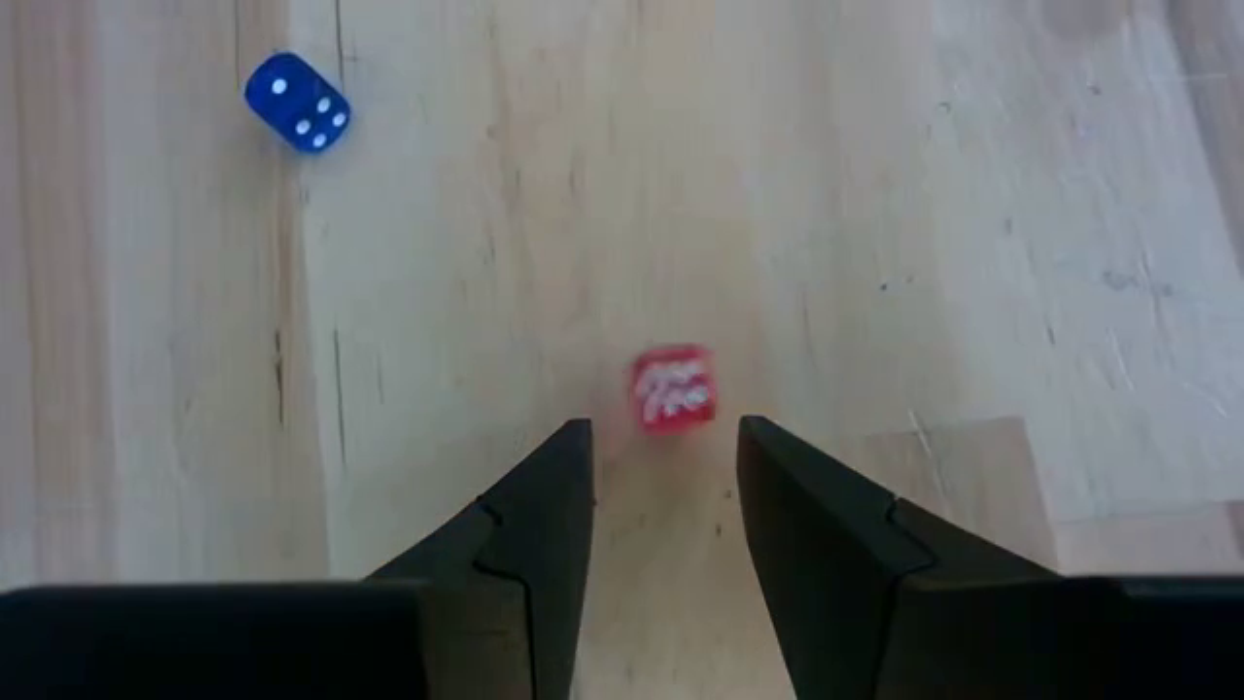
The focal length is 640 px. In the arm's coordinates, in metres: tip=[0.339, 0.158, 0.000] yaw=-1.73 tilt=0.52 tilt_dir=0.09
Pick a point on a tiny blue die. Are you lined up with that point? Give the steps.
Tiny blue die: pixel (298, 102)
Going straight down, the gripper lands at: (684, 456)
Offset right in the picture: about -0.073 m
Offset up in the picture: about 0.067 m
Picture right, in the arm's axes = (cos(yaw), sin(yaw)) = (cos(-1.73), sin(-1.73)) = (-0.159, -0.987)
Picture up, in the arm's axes = (-sin(yaw), cos(yaw)) = (0.987, -0.159)
Move = offset right * picture right + offset up * picture up = -0.073 * (-0.159, -0.987) + 0.067 * (0.987, -0.159) = (0.078, 0.061) m
Target = tip + move = (0.339, 0.158) + (0.078, 0.061) = (0.417, 0.219) m
Distance to move = sqrt(0.078^2 + 0.061^2) = 0.099 m
Lined up (within 0.02 m)? 0.099 >= 0.02, so no
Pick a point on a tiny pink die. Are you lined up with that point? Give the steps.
Tiny pink die: pixel (669, 389)
Going straight down, the gripper lands at: (684, 456)
Offset right in the picture: about -0.003 m
Offset up in the picture: about 0.013 m
Picture right, in the arm's axes = (cos(yaw), sin(yaw)) = (cos(-1.73), sin(-1.73)) = (-0.159, -0.987)
Picture up, in the arm's axes = (-sin(yaw), cos(yaw)) = (0.987, -0.159)
Move = offset right * picture right + offset up * picture up = -0.003 * (-0.159, -0.987) + 0.013 * (0.987, -0.159) = (0.013, 0.001) m
Target = tip + move = (0.339, 0.158) + (0.013, 0.001) = (0.352, 0.159) m
Distance to move = sqrt(0.013^2 + 0.001^2) = 0.013 m
Lined up (within 0.02 m)? 0.013 < 0.02, so yes
